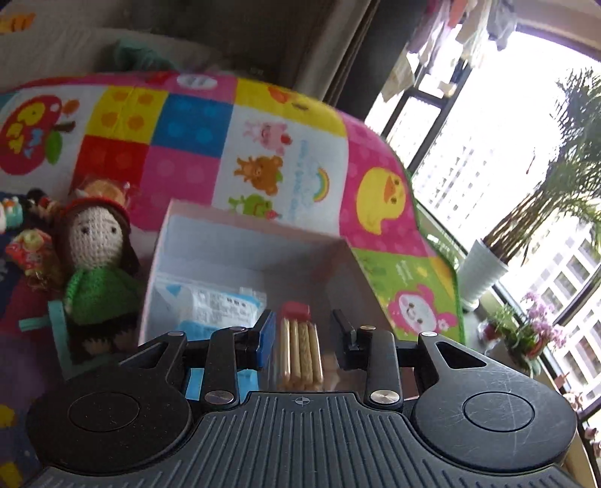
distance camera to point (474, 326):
151.6 cm.
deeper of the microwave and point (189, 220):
Not found.
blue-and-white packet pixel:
(213, 304)
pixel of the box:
(195, 225)
